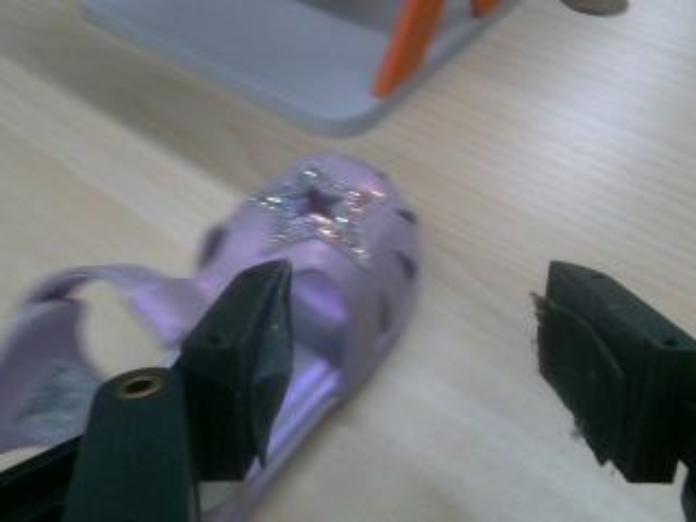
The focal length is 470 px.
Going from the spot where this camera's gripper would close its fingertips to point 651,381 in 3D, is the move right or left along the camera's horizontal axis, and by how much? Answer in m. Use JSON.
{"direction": "right", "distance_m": 0.030}

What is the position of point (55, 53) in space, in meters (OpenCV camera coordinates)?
(-0.182, -0.130, 0.303)

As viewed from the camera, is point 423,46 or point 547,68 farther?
point 547,68

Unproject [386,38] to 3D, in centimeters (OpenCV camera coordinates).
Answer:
(2.3, -13.5, 28.5)

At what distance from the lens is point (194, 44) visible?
29.1 centimetres

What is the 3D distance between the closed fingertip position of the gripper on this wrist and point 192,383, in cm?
5.8

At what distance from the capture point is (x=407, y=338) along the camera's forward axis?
0.178m

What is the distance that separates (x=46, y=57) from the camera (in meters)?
0.300

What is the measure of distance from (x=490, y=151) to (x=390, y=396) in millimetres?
137

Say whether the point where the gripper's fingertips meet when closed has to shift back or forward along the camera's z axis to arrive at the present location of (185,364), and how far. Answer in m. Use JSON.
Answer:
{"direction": "back", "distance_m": 0.043}

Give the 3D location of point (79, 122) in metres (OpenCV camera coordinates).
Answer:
(-0.145, -0.075, 0.262)

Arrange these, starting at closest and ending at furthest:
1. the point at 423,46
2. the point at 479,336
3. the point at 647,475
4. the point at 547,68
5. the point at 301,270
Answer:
the point at 647,475 → the point at 301,270 → the point at 479,336 → the point at 423,46 → the point at 547,68

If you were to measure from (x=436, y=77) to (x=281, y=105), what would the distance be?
9.1 centimetres

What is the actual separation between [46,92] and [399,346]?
0.831ft

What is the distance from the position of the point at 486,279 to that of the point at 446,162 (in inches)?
2.74

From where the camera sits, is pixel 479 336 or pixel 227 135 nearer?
pixel 479 336

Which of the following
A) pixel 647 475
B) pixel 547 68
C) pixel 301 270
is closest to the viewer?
pixel 647 475

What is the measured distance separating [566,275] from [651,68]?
0.254 meters

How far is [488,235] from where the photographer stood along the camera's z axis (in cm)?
20.4

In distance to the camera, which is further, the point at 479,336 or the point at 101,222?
the point at 101,222

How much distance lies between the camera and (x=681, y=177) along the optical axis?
219 mm

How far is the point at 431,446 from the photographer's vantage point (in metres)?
0.155

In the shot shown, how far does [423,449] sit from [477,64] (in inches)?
8.84

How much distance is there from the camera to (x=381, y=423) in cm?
16.1

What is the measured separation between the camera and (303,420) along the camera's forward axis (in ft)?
0.489

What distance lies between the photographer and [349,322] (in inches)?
5.67

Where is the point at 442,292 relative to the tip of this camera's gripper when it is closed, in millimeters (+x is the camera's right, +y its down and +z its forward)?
(23, 6, 77)
